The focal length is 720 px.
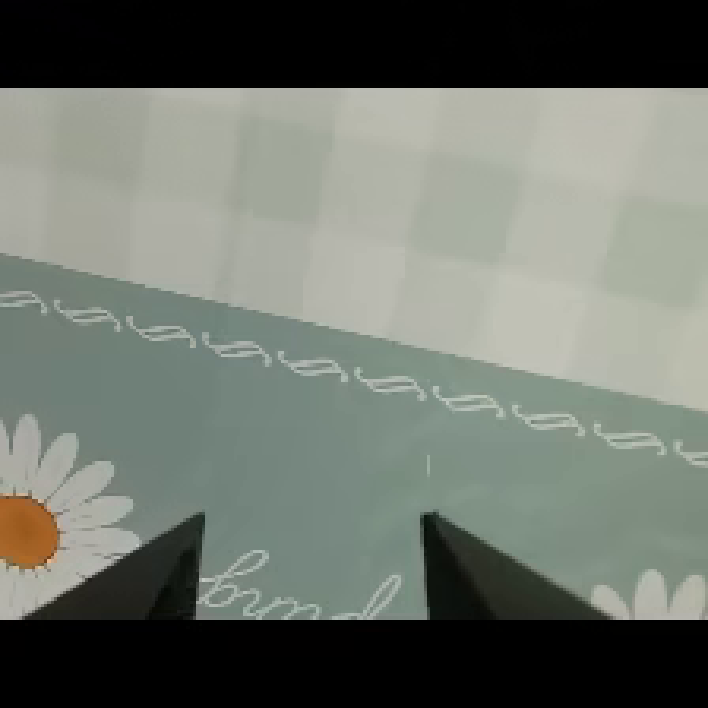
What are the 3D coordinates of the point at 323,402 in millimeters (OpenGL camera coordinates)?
(7, -4, -329)

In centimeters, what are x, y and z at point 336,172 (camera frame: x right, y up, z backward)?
(1.2, 9.3, -30.5)

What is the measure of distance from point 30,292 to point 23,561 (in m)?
0.136

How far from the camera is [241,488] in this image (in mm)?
344

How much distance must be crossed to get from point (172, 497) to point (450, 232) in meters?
0.178

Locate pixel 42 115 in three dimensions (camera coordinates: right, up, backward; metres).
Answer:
(-0.114, 0.120, -0.313)

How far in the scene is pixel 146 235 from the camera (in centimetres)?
32.1

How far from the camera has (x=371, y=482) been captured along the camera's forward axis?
1.098 feet

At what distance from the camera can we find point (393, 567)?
34.2cm

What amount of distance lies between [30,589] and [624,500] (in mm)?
290

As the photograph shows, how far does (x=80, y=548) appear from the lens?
362 mm

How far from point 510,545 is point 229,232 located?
190 millimetres

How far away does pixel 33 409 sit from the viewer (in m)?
0.347

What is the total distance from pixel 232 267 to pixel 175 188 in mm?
41

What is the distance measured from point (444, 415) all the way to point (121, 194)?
172 millimetres

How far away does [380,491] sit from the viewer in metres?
0.335

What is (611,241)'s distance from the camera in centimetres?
29.8

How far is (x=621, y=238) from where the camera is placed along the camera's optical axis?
0.297 m
